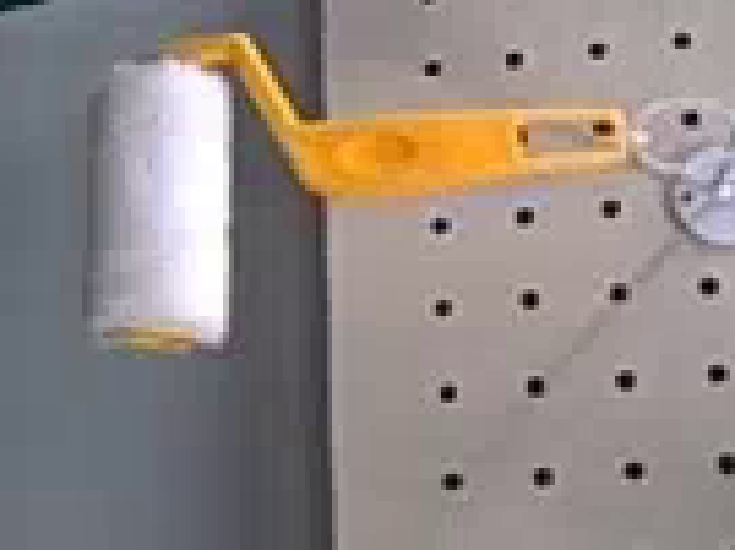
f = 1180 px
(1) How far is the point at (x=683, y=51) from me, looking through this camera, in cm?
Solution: 40.0 cm
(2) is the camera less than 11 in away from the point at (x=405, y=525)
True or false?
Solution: false
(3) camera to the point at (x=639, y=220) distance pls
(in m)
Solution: 0.388 m
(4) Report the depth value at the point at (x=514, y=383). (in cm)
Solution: 38.2 cm
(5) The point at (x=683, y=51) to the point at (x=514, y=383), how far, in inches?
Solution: 5.0 in
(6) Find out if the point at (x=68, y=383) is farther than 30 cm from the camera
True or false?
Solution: true
